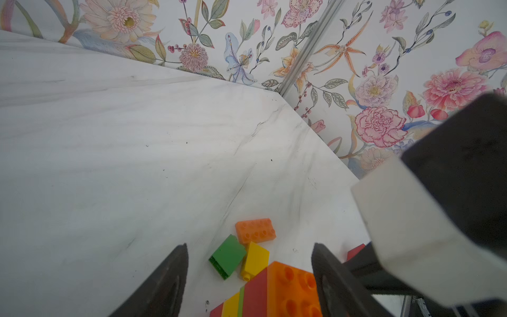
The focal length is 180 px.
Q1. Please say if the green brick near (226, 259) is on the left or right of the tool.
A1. left

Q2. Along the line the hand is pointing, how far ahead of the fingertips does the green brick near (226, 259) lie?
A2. 3.1 in

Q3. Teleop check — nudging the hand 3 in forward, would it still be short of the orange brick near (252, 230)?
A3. yes

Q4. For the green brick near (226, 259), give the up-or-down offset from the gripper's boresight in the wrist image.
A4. down 4.7 in

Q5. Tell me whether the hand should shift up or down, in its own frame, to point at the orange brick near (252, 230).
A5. down

